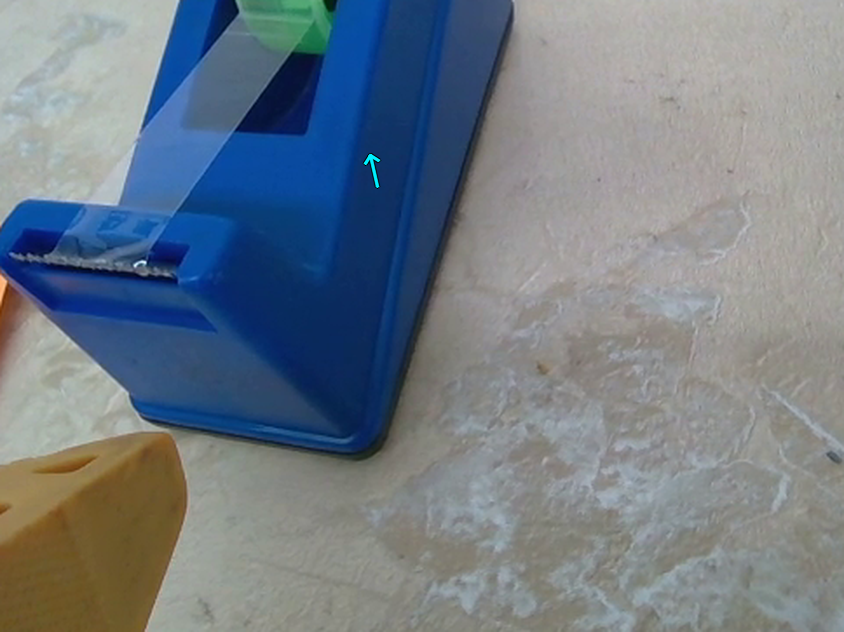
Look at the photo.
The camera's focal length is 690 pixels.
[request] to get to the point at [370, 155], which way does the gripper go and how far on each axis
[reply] 3.2 cm to the left, then 2.1 cm up, then 6.2 cm forward
